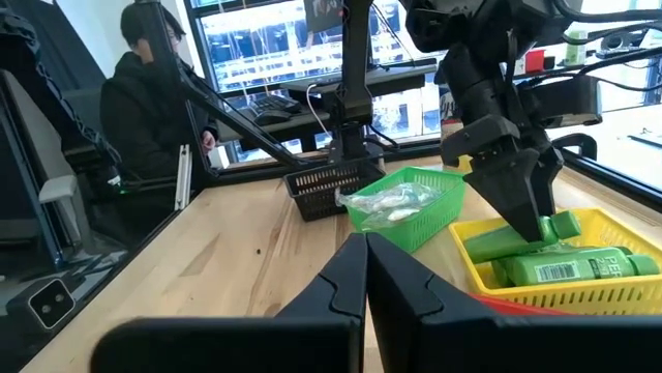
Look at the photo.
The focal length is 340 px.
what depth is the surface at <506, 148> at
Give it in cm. about 27.5 cm
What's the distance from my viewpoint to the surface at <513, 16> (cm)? about 26.5 cm
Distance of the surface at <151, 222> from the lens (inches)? about 33.8 in
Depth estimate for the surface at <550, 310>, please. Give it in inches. about 9.8 in
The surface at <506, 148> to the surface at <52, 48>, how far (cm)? about 319.2 cm
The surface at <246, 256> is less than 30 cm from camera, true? no
